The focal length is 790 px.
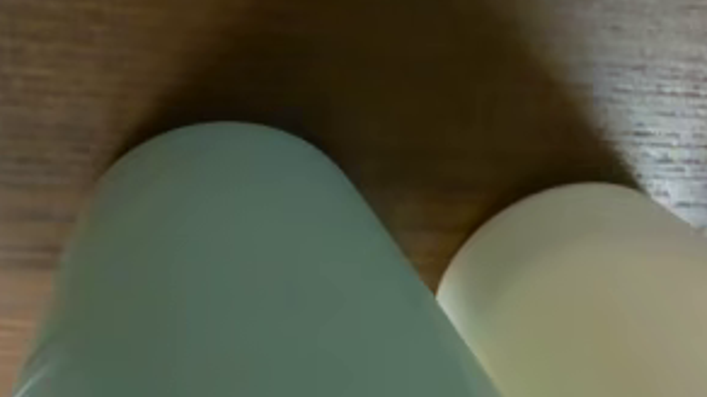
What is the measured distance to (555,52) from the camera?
0.499ft

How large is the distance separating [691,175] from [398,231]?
0.065m

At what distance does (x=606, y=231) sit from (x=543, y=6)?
0.143ft

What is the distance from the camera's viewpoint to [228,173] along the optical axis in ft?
0.410

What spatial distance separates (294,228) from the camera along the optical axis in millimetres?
110

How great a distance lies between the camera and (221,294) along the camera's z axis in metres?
0.092

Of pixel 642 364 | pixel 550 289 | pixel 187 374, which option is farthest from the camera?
pixel 550 289

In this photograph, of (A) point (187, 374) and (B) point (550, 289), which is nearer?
(A) point (187, 374)

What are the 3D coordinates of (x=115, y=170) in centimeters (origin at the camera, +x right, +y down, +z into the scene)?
(-4.4, -0.5, 14.1)

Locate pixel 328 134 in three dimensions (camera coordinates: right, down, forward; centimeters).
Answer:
(-0.5, -1.2, 15.1)

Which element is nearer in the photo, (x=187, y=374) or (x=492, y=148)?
(x=187, y=374)

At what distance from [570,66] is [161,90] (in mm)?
77

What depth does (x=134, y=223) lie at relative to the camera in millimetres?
115

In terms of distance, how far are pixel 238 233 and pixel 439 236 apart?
0.240ft

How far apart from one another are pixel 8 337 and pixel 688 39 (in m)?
0.150

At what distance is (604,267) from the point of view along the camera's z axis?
14.3 centimetres

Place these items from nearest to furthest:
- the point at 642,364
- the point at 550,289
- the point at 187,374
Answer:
the point at 187,374
the point at 642,364
the point at 550,289

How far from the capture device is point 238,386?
7.7 centimetres

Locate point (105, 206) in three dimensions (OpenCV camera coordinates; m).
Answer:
(-0.042, 0.001, 0.128)

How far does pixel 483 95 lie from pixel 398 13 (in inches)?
0.98

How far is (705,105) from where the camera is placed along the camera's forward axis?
16.7 centimetres

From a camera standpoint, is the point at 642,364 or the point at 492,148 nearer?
the point at 642,364

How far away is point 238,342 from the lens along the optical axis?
0.272 ft
